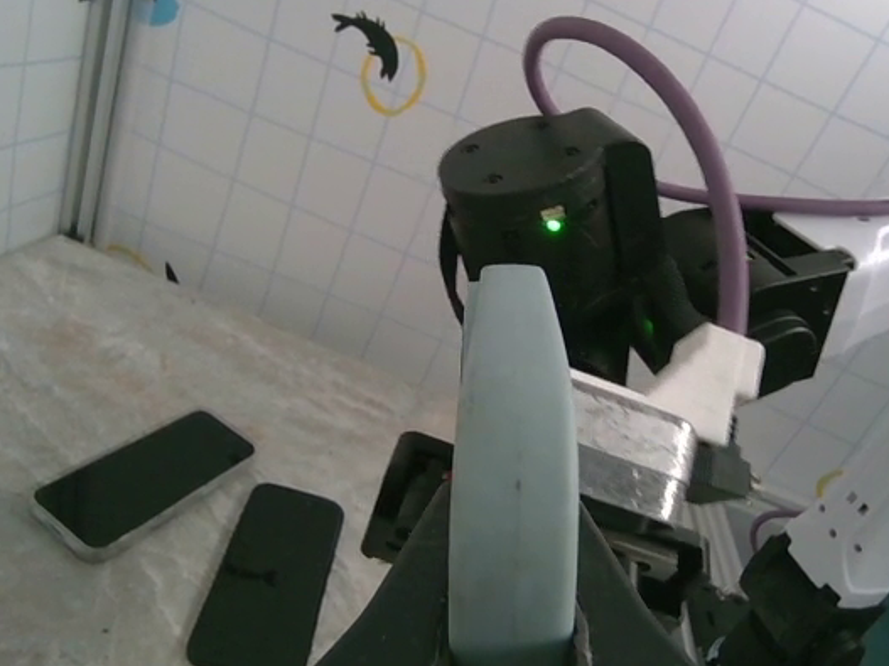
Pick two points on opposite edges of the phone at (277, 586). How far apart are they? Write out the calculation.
Real size ≈ 7.3 cm
Opposite edges: (217, 570), (322, 598)
Size in pixels = √((322 - 217)² + (598 - 570)²) = 109 px
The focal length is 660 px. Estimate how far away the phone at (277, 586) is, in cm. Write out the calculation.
Distance = focal length × real size / size in pixels = 660 × 7.3 / 109 = 44.2 cm
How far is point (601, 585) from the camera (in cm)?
6.4
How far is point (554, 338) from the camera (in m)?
0.078
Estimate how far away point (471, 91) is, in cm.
69.3
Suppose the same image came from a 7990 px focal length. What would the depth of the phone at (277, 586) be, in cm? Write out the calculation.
Distance = focal length × real size / size in pixels = 7990 × 7.3 / 109 = 535.1 cm
